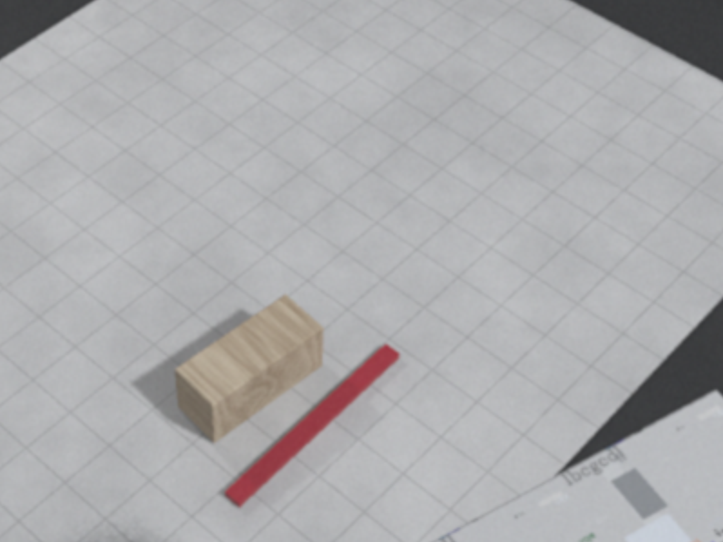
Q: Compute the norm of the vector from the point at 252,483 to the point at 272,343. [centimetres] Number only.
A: 6.4
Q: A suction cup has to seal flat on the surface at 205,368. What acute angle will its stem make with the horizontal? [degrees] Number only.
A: 90
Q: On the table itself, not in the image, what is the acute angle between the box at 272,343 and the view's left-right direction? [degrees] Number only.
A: 43
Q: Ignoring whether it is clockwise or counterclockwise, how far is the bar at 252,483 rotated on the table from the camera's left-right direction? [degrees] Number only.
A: 50
